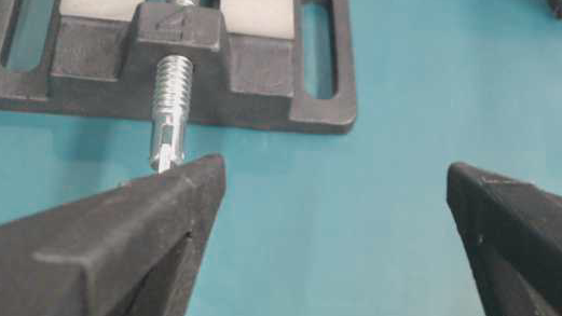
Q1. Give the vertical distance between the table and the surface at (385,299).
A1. Its height is 0.0 centimetres.

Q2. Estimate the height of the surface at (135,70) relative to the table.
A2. It's 3.7 centimetres up.

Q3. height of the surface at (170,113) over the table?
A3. Its height is 4.9 centimetres.

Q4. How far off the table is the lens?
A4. The camera is at 26.4 centimetres.

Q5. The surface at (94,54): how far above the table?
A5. Its height is 3.0 centimetres.

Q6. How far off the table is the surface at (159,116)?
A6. It's 4.8 centimetres up.

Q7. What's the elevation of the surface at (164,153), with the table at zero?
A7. It's 4.9 centimetres up.

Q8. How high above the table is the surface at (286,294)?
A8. It's 0.0 centimetres up.

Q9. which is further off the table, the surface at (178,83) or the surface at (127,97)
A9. The surface at (178,83) is higher.

